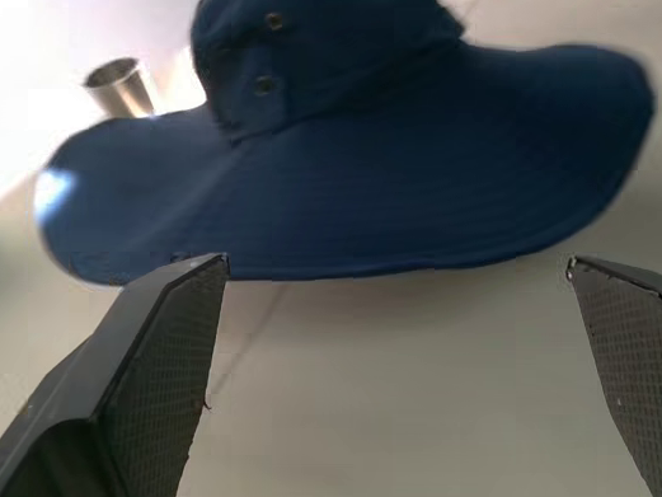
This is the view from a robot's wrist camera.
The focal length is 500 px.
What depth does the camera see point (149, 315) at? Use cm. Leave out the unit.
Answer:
7.1
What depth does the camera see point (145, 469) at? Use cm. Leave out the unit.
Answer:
6.8
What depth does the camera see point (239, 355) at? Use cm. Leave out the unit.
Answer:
29.5
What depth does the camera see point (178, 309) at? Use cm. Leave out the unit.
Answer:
7.7
